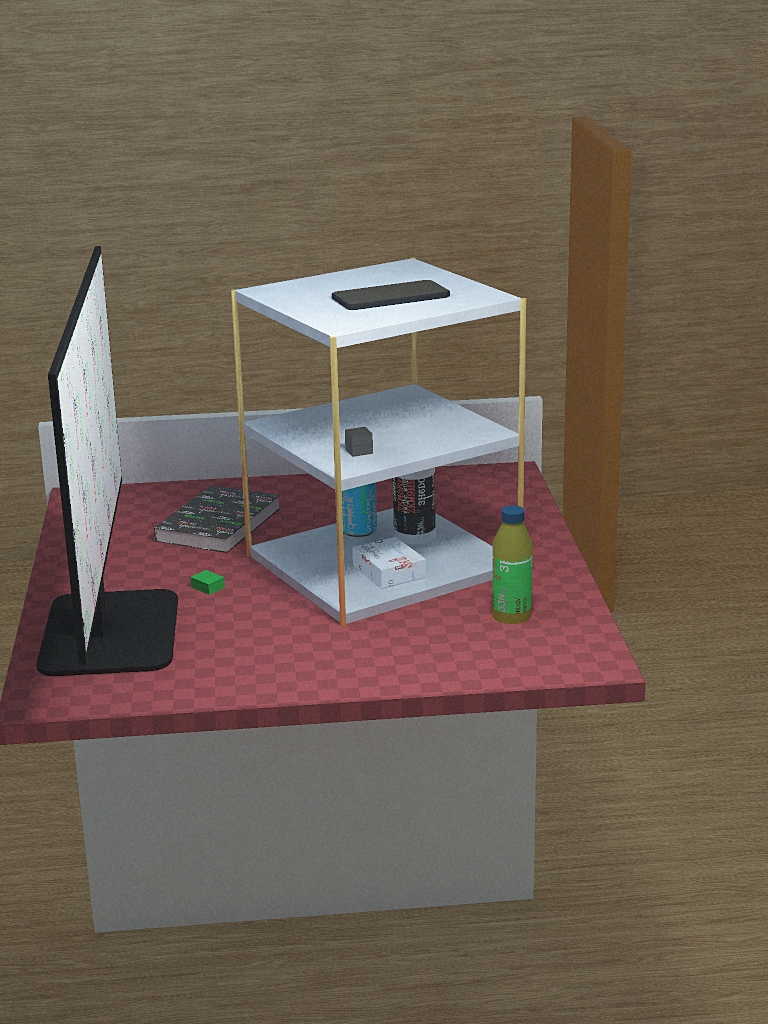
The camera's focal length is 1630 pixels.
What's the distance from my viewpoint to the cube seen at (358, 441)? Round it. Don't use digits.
Seven feet.

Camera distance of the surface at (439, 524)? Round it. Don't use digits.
Eight feet.

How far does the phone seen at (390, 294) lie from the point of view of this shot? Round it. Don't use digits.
Seven feet.

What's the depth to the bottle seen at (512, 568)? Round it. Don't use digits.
Seven feet.

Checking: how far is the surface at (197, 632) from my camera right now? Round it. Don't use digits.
Seven feet.

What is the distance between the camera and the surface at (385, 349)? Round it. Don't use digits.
Fifteen feet.

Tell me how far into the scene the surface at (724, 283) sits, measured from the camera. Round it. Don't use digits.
Fifteen feet.

